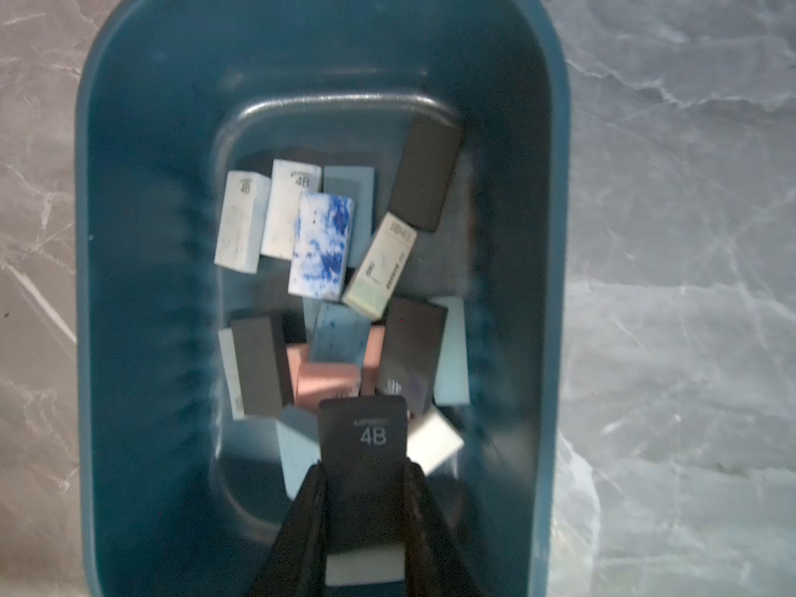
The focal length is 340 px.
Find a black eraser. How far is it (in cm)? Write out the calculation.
Position in the image: (432, 148)
Endpoints: (399, 166), (450, 180)
Span in pixels = √((450 - 399)² + (180 - 166)²) = 53 px
Actual span ≈ 2.4 cm
Depth = focal length · actual span / span in pixels = 340 · 2.4 / 53 = 15.4 cm
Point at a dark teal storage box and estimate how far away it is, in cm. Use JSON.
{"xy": [219, 85], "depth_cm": 15.3}
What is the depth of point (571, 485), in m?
0.17
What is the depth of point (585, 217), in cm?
15.8
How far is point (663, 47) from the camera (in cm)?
15.1
